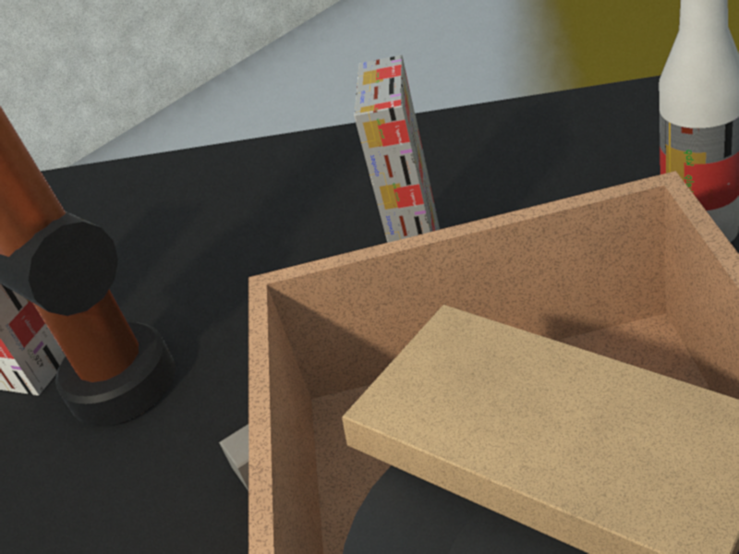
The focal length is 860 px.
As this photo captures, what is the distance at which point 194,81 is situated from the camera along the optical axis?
3.174 meters

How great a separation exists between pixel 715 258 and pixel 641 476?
0.165 meters

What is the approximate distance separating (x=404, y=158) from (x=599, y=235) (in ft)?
0.511

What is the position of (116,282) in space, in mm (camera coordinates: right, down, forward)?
(-248, 5, 848)

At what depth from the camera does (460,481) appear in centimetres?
43.8

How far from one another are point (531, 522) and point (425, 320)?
225 mm

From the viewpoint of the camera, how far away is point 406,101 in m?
0.666

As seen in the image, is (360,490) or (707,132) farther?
(707,132)

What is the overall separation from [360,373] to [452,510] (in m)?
0.204

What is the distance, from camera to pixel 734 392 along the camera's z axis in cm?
53.9

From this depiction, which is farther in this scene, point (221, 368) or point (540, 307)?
point (221, 368)

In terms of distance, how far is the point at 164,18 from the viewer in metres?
3.008

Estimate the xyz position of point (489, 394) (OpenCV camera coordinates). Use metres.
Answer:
(0.065, 0.064, 0.468)

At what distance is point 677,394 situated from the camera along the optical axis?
453mm

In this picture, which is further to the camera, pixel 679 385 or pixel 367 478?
pixel 367 478

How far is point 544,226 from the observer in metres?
0.586

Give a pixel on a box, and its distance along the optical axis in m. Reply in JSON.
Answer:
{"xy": [393, 149], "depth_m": 0.645}

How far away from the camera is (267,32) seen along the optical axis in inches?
131.33
